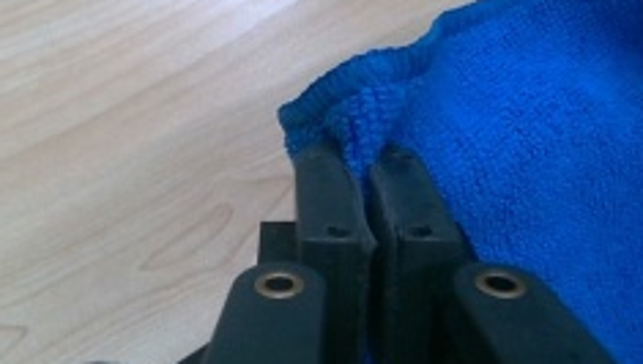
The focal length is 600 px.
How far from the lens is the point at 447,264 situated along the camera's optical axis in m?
0.078

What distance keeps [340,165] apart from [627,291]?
0.264 ft

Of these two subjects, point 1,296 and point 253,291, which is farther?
point 1,296

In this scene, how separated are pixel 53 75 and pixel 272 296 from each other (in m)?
0.195

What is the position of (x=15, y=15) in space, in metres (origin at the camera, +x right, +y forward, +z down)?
(-0.130, 0.242, -0.071)

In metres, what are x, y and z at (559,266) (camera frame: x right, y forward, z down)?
(0.050, 0.130, 0.018)

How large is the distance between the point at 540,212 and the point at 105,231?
0.449ft

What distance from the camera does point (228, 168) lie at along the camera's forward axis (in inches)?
8.47

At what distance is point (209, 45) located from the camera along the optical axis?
0.246m

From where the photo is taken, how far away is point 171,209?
20.3 cm

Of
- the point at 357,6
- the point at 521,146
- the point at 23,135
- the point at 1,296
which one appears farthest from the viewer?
the point at 357,6

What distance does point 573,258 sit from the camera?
132 millimetres

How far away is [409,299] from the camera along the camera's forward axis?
0.079 m

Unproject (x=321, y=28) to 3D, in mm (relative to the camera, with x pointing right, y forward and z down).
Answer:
(0, 259, -68)

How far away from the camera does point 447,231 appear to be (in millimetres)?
79

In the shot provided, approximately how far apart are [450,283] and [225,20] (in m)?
0.208

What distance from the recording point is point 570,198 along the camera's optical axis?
130 millimetres

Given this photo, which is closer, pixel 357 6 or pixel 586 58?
pixel 586 58

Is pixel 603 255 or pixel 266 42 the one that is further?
pixel 266 42

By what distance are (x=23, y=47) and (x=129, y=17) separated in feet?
0.148

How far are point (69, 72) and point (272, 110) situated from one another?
0.082 meters

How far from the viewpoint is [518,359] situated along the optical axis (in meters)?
0.060

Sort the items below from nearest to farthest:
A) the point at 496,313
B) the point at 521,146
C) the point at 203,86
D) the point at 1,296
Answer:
the point at 496,313
the point at 521,146
the point at 1,296
the point at 203,86
